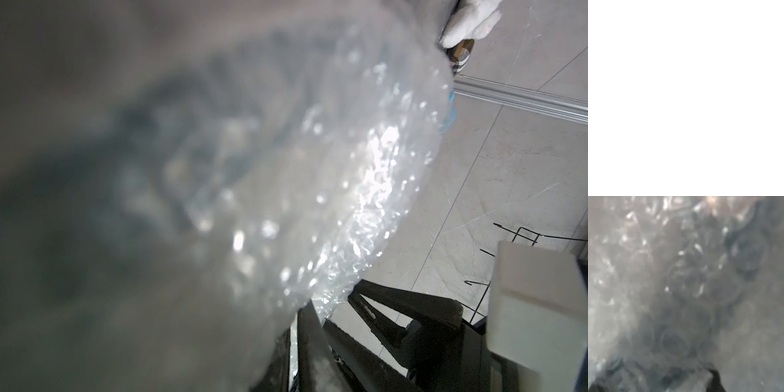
(1) How far off is the spot at (660, 258) from whoever took this picture, in millimetres? Return JSON.
Solution: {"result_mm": 80}
(2) I'd like the distance from the camera to the spot at (614, 223). (in millimetres) Return JSON.
Solution: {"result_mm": 71}
(3) Say the depth of the spot at (647, 248). (in millimetres) Return JSON.
Solution: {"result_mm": 77}
